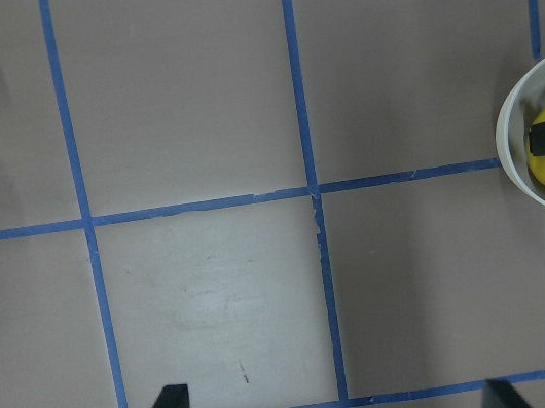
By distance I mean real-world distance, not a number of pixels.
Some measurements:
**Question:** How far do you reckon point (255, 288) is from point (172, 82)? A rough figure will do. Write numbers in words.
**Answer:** twenty-three centimetres

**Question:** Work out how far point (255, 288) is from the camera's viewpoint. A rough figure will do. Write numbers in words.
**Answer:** fifty centimetres

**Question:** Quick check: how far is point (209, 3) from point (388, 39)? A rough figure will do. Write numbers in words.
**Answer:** eighteen centimetres

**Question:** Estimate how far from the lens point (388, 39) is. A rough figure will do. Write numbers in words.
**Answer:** forty-eight centimetres

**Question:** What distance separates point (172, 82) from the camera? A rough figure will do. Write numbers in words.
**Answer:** forty-nine centimetres

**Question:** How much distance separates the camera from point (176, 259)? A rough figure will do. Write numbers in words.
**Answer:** fifty centimetres

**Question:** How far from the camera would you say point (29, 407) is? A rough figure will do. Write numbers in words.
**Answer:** fifty-two centimetres

